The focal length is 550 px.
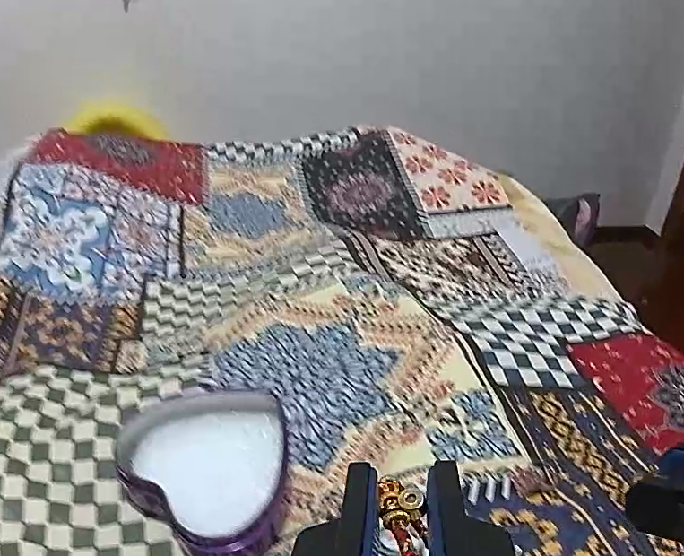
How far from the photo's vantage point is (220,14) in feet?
4.15

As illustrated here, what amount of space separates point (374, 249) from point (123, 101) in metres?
1.05

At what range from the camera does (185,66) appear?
1306mm

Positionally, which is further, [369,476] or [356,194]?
[356,194]

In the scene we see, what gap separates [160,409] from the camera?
303 mm

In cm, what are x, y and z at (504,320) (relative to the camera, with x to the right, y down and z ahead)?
(12.4, 3.2, 41.0)

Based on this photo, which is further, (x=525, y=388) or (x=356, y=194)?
(x=356, y=194)

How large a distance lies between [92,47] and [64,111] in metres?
0.17

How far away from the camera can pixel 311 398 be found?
34.5 cm

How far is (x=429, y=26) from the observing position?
144.7 cm

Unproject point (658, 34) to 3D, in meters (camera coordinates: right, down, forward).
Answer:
(1.129, -0.947, 1.662)

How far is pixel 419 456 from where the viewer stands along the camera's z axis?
0.28 m

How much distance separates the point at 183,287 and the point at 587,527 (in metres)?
0.43

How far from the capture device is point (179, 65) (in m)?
1.30

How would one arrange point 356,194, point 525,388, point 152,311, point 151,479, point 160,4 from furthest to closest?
point 160,4 > point 356,194 > point 152,311 > point 525,388 > point 151,479

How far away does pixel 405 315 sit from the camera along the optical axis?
40.1 cm

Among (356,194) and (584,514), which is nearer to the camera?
(584,514)

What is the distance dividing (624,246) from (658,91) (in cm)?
68.0

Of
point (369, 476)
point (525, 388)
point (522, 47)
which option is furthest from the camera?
point (522, 47)

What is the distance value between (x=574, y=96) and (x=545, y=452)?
1735 millimetres

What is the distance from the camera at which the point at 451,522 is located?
92mm

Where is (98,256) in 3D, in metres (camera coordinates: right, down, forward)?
(-0.250, -0.027, 0.527)

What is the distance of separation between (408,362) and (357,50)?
4.168ft
